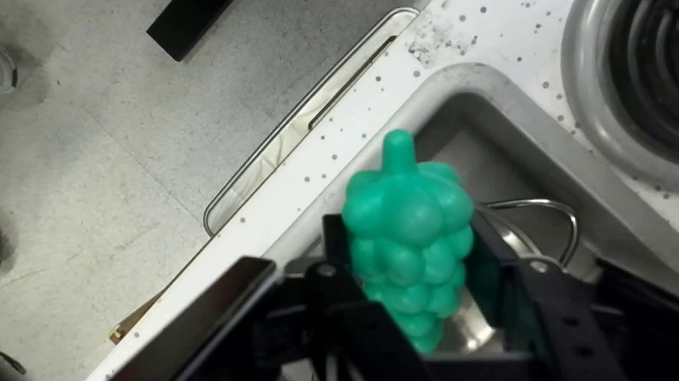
Query: Find the difference in distance from the camera, the spot at pixel (652,45) versus the spot at pixel (587,372).
Result: Around 5.8 in
Query: Tell me which of the spot at pixel (530,339) and the spot at pixel (326,169) sits nearer to the lens.
Result: The spot at pixel (530,339)
Query: More than 15 in between the camera and the spot at pixel (678,106)?
Result: No
Query: How far would I have to move to get from the spot at pixel (489,131) to the spot at pixel (1,54) in a straight line?
Result: Around 32.4 in
Query: Please compare the spot at pixel (489,131) and the spot at pixel (1,54) and say which is nearer to the camera.
Result: The spot at pixel (489,131)
Query: Determine the distance from the spot at pixel (678,106) to the spot at pixel (326,169).
Result: Around 6.6 in
Query: How far are the spot at pixel (652,45) and the spot at pixel (587,372) from each other?
Result: Around 8.0 in
